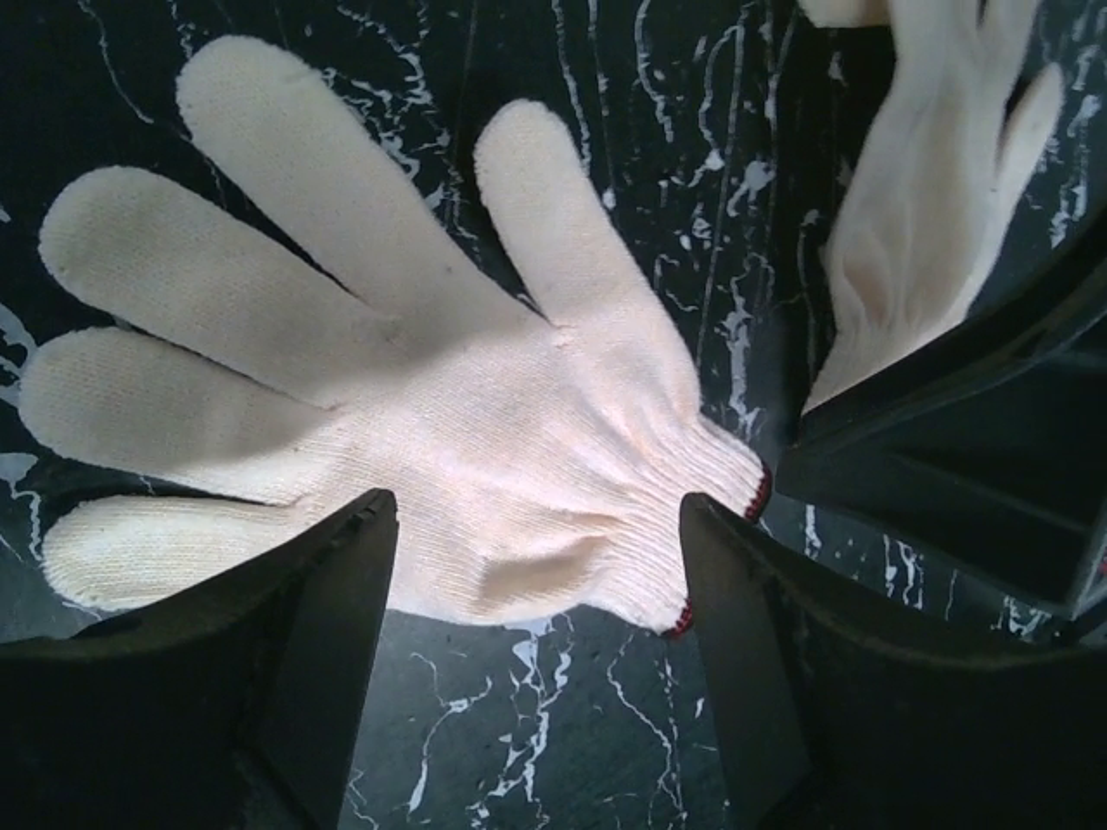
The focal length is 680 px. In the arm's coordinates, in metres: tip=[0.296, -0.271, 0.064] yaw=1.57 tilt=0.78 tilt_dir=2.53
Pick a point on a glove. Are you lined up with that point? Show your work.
Glove: pixel (540, 445)
Going straight down, the gripper lands at: (461, 454)
Offset right in the picture: about 0.023 m
Offset up in the picture: about 0.000 m
Picture right, in the arm's axes = (cos(yaw), sin(yaw)) = (cos(1.57), sin(1.57)) = (0.001, 1.000)
Picture up, in the arm's axes = (-sin(yaw), cos(yaw)) = (-1.000, 0.001)
Move = offset right * picture right + offset up * picture up = 0.023 * (0.001, 1.000) + 0.000 * (-1.000, 0.001) = (0.000, 0.023) m
Goal = tip + move = (0.296, -0.271) + (0.000, 0.023) = (0.296, -0.248) m
Distance to move = sqrt(0.000^2 + 0.023^2) = 0.023 m
Lined up (within 0.02 m)? 0.023 >= 0.02, so no
